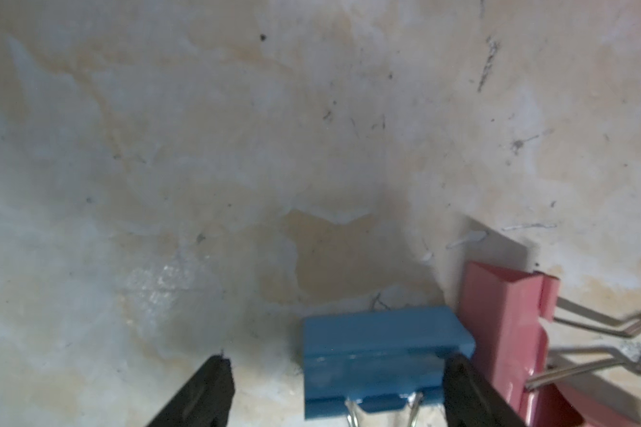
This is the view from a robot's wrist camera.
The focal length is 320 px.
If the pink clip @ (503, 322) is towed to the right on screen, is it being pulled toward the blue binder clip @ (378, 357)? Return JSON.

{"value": "no"}

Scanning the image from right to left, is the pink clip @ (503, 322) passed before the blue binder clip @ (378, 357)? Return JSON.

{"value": "yes"}

